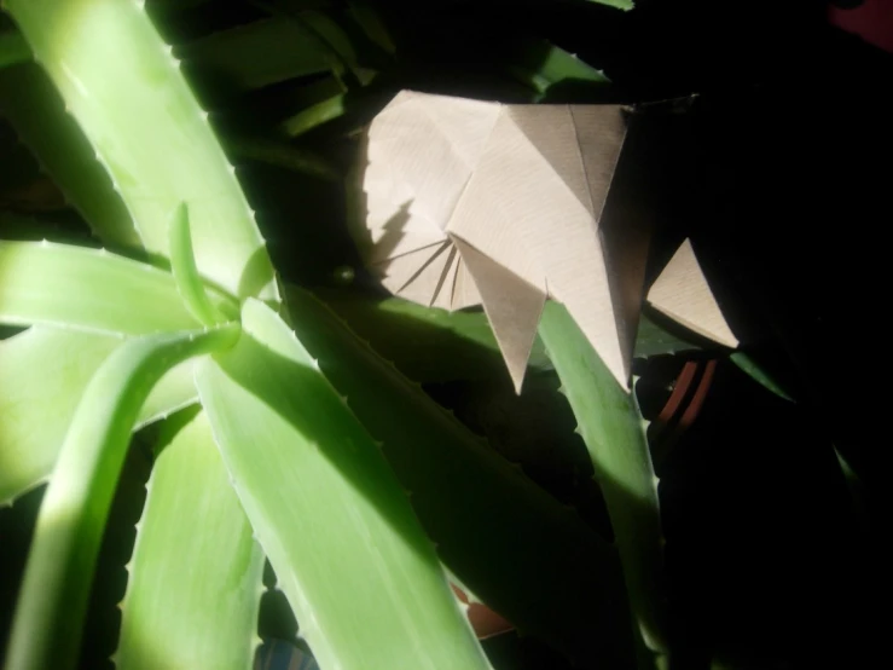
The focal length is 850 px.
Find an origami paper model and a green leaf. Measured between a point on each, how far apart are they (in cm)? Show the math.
Origami paper model: at (500, 217), depth ≈ 28.1 cm
Green leaf: at (481, 506), depth ≈ 30.5 cm
Difference in the image plane ≈ 10.1 cm
Depth difference = 30.5 - 28.1 = 2.4 cm
Straight-line distance = sqrt(difference in the image plane^2 + depth difference^2) = sqrt(10.1^2 + 2.4^2) = 10.4 cm
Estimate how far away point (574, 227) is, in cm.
27.1
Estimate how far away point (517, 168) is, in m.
0.277
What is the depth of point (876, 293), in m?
0.386
